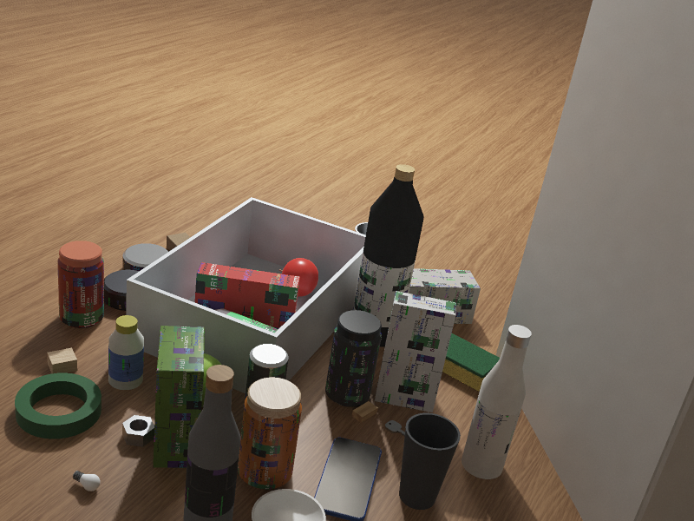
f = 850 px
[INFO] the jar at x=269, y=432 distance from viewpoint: 1.06 m
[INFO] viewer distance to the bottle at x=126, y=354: 1.22 m
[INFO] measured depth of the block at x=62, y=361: 1.25 m
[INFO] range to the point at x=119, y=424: 1.18 m
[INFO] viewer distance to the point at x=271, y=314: 1.40 m
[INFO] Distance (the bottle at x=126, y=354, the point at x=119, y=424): 0.10 m
